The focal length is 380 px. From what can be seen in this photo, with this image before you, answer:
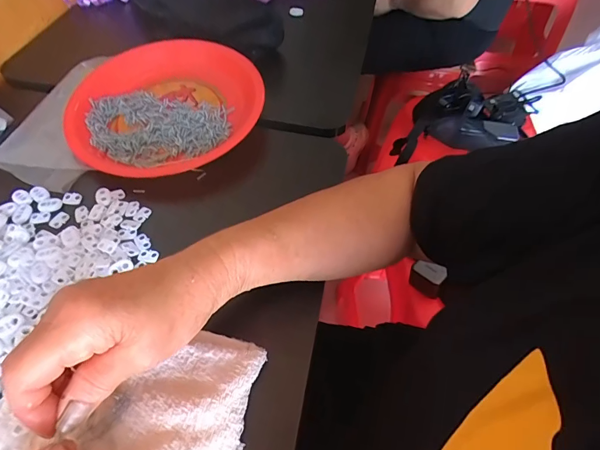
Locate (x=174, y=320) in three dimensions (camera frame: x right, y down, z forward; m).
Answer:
(-0.073, 0.055, 0.221)

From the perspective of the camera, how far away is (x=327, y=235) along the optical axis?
0.30 metres

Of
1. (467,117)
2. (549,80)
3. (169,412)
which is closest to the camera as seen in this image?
(169,412)

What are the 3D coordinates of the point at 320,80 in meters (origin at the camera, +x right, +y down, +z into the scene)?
(0.061, -0.430, 1.134)

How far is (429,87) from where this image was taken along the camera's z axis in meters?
1.18

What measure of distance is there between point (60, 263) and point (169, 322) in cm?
19.0

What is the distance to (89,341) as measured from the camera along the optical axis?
0.20m

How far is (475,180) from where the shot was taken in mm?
291

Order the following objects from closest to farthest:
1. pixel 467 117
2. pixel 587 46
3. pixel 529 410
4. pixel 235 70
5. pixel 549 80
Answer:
pixel 529 410, pixel 235 70, pixel 467 117, pixel 587 46, pixel 549 80

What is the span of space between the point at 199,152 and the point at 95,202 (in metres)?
0.12

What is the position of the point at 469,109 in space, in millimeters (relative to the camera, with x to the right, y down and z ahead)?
(382, -260, 857)

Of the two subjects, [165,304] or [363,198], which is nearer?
[165,304]

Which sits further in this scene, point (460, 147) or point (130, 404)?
point (460, 147)

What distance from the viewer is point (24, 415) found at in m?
0.21

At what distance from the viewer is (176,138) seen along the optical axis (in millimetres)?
439

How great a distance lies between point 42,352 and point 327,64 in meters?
0.99

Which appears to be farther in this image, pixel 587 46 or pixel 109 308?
pixel 587 46

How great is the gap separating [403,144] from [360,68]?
0.919 ft

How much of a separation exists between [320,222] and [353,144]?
1051mm

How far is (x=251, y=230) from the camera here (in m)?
0.28

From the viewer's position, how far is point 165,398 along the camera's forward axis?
0.27m

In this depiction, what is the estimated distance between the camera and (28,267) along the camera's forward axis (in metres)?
0.34

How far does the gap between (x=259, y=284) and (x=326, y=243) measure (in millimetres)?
61
